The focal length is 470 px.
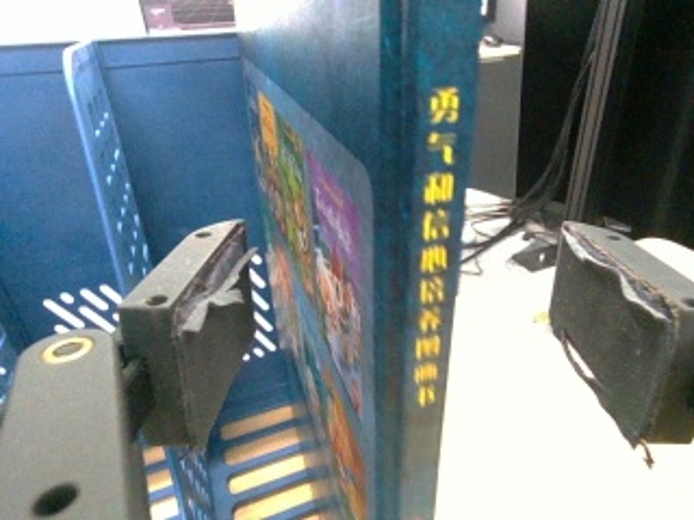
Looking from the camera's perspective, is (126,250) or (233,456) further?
(233,456)

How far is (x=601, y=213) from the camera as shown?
1.57m

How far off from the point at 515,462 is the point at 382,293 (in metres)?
0.31

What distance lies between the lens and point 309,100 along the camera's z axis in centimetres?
10.3

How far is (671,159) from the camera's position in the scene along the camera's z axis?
4.382 feet

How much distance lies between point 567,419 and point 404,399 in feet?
1.10

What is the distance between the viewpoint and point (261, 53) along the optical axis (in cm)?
17.0

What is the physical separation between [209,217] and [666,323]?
26.2cm

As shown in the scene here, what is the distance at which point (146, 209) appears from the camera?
0.28m

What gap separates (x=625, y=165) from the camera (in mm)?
1460

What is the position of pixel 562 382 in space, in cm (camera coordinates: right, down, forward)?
(18.1, 10.3, 38.4)

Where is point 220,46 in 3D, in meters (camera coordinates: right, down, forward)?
(-0.067, -0.114, 0.252)

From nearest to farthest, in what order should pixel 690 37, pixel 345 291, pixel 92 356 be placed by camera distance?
pixel 92 356, pixel 345 291, pixel 690 37

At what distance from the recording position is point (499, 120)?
1.74 metres

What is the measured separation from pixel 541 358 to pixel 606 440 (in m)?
0.09

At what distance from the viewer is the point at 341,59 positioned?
7.4cm

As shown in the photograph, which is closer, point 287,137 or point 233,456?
point 287,137

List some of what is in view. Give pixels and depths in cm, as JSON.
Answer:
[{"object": "blue plastic crate", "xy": [11, 163], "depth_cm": 24.8}, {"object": "dark teal book", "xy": [432, 196], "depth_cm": 5.8}]
